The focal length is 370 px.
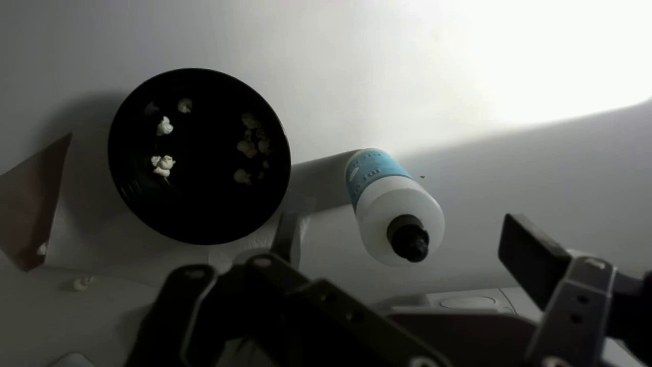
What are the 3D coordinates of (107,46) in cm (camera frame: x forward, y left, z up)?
(40.0, 23.6, 14.8)

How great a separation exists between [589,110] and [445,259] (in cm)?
24.0

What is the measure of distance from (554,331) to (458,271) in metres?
0.43

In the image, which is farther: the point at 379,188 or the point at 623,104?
the point at 623,104

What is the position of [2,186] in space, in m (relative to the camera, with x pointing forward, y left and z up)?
(0.437, 0.380, -0.002)

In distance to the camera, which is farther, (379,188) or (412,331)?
(379,188)

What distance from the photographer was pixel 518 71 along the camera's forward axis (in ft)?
1.36

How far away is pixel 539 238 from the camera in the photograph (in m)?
0.13

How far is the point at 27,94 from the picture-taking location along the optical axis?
0.41m

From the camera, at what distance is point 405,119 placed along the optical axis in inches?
16.82

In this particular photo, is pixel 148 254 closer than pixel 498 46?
No

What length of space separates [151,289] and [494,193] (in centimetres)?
44.6

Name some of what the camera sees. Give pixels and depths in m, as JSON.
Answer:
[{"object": "black bowl", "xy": [206, 167], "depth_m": 0.429}]

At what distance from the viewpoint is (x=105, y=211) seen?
446 millimetres

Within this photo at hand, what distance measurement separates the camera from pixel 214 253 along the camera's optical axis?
0.46 m

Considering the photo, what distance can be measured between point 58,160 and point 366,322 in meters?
0.47

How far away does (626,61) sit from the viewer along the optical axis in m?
0.42

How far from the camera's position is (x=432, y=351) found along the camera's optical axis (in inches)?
2.85
